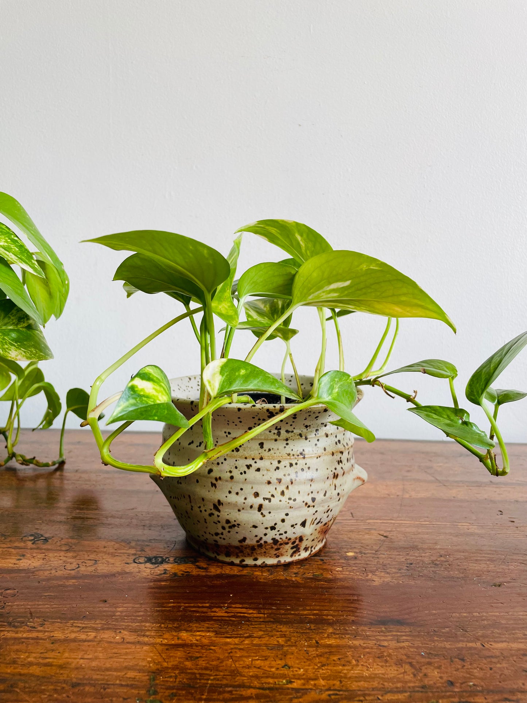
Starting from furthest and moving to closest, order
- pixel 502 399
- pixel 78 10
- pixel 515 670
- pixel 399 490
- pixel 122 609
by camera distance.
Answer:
pixel 78 10 > pixel 399 490 > pixel 502 399 > pixel 122 609 > pixel 515 670

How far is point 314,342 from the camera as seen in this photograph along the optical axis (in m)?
1.13

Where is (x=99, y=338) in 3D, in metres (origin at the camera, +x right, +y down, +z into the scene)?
(-0.36, -0.03, 1.13)

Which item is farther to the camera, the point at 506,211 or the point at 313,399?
the point at 506,211

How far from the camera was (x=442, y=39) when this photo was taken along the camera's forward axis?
3.46 ft

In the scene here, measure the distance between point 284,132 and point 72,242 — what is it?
0.50m

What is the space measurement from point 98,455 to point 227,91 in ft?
2.51

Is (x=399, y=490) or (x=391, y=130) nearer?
(x=399, y=490)

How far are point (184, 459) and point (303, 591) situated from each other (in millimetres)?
138

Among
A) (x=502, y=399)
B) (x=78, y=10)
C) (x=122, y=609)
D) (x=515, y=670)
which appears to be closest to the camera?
(x=515, y=670)

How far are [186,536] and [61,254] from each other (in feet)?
2.63

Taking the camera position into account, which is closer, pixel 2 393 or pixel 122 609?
pixel 122 609

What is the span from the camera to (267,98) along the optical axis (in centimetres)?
106

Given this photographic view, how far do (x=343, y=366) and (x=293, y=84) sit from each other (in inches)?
30.3

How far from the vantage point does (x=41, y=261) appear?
547mm

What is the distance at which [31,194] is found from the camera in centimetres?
108

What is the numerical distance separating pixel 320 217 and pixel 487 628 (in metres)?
0.87

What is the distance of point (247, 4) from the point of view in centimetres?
104

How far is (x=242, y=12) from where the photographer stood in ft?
3.41

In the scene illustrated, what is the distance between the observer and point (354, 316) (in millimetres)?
1102

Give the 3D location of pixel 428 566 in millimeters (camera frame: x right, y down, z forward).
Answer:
(143, 186, 444)

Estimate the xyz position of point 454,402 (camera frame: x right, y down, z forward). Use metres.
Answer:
(0.17, 0.05, 0.46)

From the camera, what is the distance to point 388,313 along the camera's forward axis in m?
0.35
